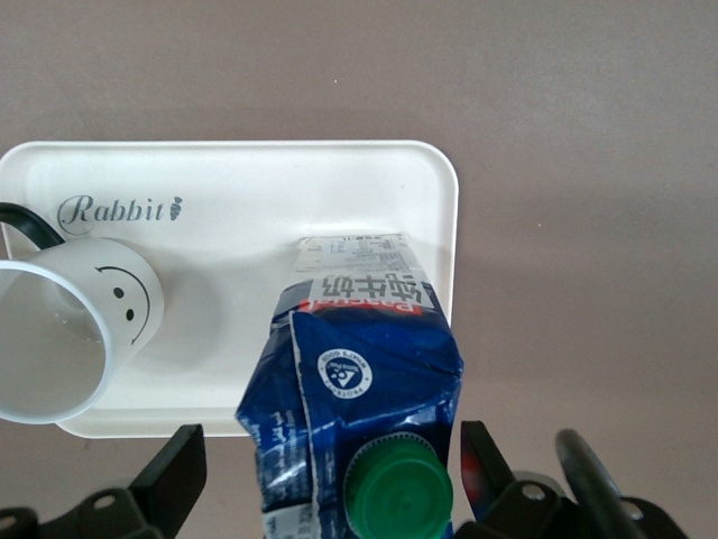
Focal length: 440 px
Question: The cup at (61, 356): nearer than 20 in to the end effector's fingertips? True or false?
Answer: true

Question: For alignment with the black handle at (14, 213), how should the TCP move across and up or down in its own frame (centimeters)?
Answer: It's 21 cm to the left and 8 cm up.

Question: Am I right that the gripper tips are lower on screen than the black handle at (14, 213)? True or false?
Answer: True.

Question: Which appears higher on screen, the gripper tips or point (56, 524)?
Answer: In the image, the gripper tips appear higher than point (56, 524).

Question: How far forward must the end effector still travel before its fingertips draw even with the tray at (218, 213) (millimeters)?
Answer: It's 146 mm.

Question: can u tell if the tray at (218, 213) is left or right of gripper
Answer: Confirmed: left.

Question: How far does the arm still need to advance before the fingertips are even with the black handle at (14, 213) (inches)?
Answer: 5 in or so.

